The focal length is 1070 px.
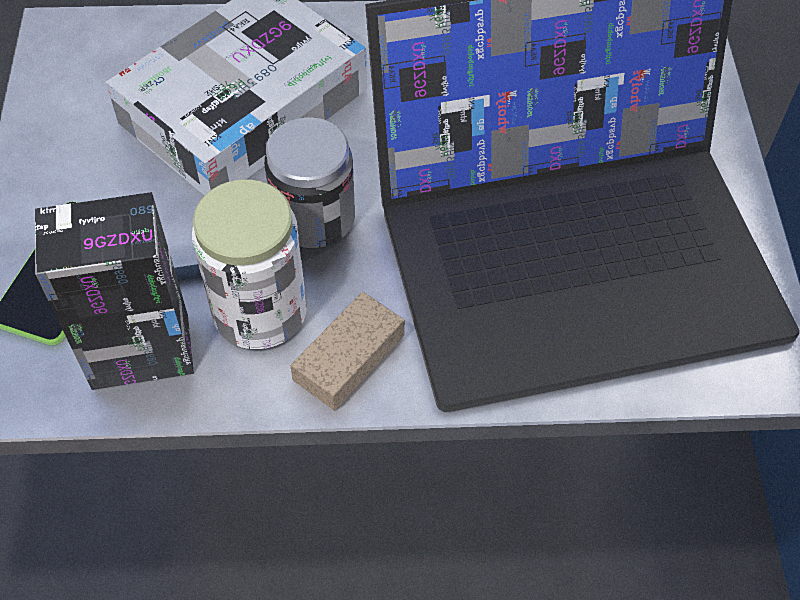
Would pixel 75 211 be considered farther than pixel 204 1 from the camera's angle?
No

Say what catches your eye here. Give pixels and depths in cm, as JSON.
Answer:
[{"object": "laptop", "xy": [562, 192], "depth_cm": 108.3}, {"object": "box", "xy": [236, 87], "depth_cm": 108.8}]

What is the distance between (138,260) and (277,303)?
15.0 centimetres

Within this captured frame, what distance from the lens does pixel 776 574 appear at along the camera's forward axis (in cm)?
151.3

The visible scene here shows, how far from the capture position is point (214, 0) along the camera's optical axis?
2144 millimetres

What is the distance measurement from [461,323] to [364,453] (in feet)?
2.15

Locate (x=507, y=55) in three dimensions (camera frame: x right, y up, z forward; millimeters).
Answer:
(99, 226, 994)

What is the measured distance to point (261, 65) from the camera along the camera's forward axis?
1.10 metres

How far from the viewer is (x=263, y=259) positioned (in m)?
0.88

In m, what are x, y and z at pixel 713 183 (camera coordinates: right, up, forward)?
(0.319, 0.118, 1.091)

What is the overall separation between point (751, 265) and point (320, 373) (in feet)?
1.41

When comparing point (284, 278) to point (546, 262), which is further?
point (546, 262)

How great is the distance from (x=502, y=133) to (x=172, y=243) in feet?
1.12

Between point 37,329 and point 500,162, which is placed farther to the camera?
point 500,162

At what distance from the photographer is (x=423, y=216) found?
41.92 inches

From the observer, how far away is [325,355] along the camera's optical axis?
0.96 meters

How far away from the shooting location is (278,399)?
965mm

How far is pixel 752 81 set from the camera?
2036 mm
